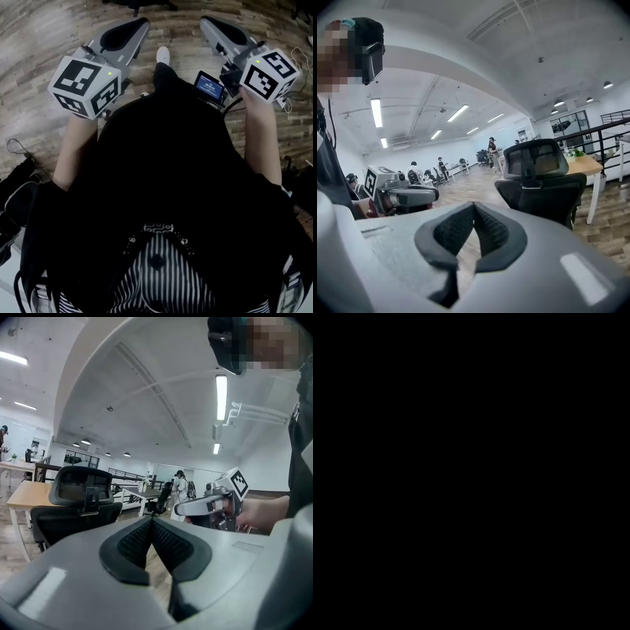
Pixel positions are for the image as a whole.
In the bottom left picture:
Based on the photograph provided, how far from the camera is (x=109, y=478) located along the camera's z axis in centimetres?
51.1

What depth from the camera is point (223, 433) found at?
10.325 feet

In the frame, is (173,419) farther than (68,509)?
Yes

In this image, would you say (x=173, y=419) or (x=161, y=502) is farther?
(x=173, y=419)

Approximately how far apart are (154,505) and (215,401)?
10.632 ft

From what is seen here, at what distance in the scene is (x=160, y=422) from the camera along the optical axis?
143.71 inches

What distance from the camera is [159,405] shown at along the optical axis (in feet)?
8.644

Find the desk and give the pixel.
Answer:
[27, 493]

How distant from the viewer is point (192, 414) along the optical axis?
2723mm

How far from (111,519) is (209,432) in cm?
437.5

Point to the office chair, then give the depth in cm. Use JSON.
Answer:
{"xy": [80, 497], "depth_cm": 34.3}

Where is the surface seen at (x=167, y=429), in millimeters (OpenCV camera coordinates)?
(527, -2092, 4155)

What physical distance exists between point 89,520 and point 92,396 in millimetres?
4028

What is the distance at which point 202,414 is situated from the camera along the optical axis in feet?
8.556

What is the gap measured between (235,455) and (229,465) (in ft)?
2.437

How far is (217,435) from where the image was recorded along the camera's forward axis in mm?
2517

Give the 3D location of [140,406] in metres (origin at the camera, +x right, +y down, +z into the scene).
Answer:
(-0.529, -2.391, 2.818)

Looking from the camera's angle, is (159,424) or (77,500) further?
(159,424)

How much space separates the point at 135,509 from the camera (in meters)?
2.875
